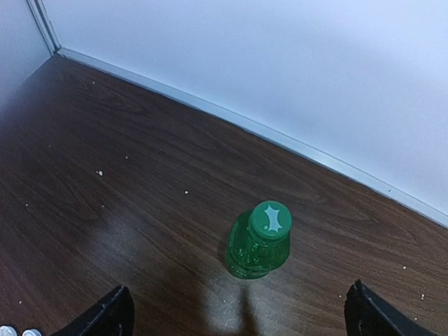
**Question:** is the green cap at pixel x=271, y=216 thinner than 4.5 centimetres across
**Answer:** Yes.

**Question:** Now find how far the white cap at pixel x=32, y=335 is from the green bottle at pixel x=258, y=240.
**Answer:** Approximately 33.6 centimetres.

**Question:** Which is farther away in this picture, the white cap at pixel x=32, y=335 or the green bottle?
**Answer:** The white cap.

